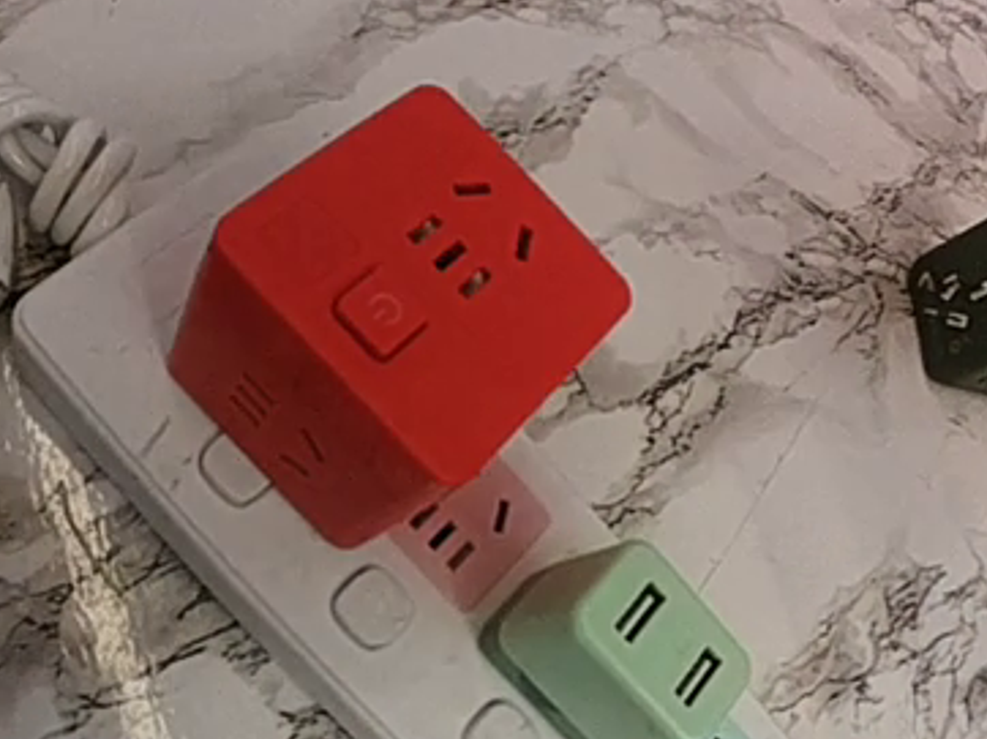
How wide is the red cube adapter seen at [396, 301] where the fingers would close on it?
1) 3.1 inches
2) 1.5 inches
1
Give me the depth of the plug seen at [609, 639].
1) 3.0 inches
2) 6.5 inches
2
